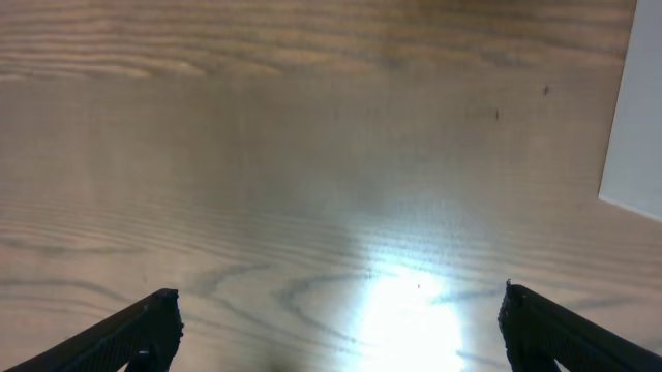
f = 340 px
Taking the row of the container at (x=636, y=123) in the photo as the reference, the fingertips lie below it.
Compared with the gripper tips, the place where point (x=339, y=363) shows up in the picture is lower.
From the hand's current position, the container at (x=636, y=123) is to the right.
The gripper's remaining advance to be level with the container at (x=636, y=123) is 6 inches.
